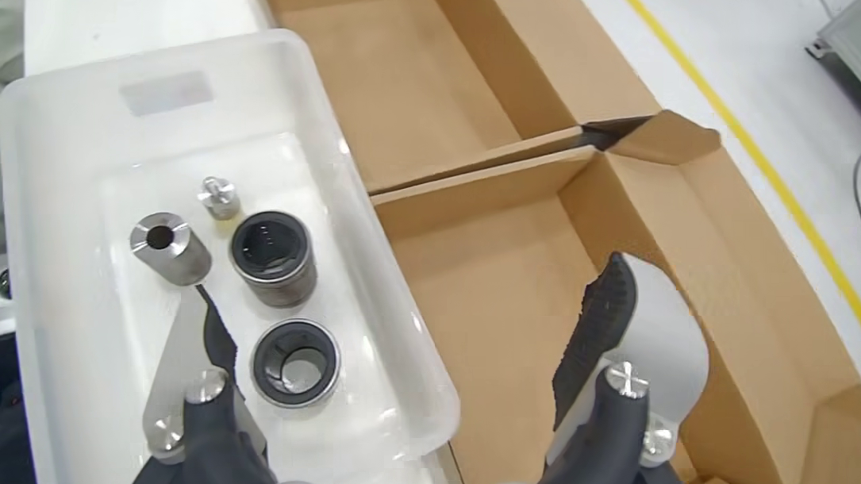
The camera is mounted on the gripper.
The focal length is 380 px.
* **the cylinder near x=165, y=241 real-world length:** 6 cm.
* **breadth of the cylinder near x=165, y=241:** 4 cm.
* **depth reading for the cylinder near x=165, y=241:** 27 cm.
